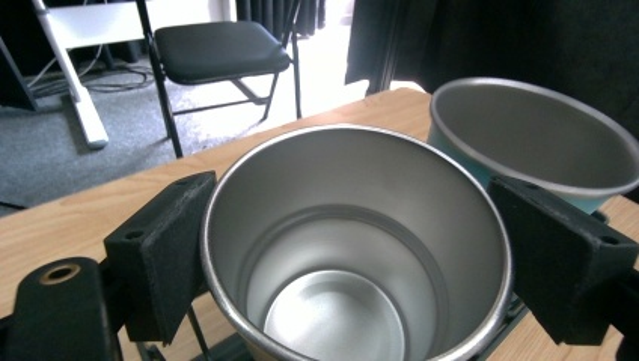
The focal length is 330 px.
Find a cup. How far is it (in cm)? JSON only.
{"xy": [353, 248], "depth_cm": 12.7}
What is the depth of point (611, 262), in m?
0.063
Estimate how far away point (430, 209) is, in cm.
9.9
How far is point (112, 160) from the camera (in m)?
1.233
